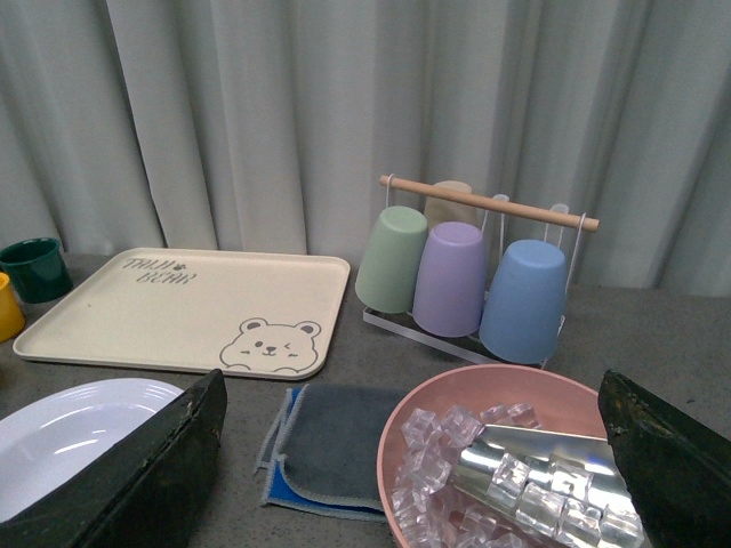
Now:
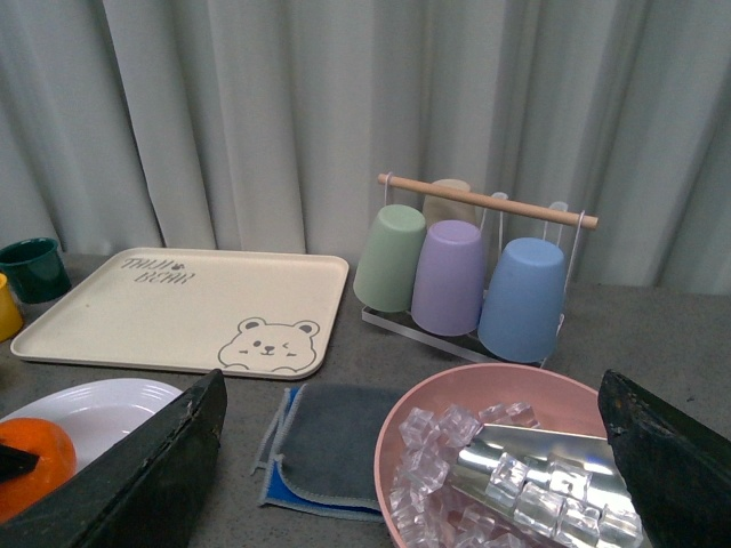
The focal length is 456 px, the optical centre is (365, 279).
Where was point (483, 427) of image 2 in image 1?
[485, 428]
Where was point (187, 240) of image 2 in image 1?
[189, 240]
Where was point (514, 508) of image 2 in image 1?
[516, 508]
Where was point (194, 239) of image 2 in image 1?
[196, 239]
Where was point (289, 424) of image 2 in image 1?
[291, 424]
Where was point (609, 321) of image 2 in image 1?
[609, 323]
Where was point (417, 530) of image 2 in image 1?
[419, 530]
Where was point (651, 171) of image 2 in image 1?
[652, 174]
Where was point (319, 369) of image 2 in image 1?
[320, 369]
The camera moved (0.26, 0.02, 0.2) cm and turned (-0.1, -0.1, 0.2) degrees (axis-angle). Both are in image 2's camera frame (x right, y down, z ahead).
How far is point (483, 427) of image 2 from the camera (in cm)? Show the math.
Match in image 1: (485, 428)
Lens distortion: small
Without the rotation = (485, 428) rotated by (0.1, 0.1, -0.2) degrees = (486, 427)
Parallax in x = 486 − 483 = 3 px, too small to triangulate
Estimated depth ≈ 33.4 cm
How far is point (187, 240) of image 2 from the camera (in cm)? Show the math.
Match in image 1: (189, 240)
Lens distortion: small
Without the rotation = (189, 240) rotated by (0.1, 0.1, -0.2) degrees = (190, 240)
Parallax in x = 190 − 187 = 3 px, too small to triangulate
Estimated depth ≈ 72.6 cm
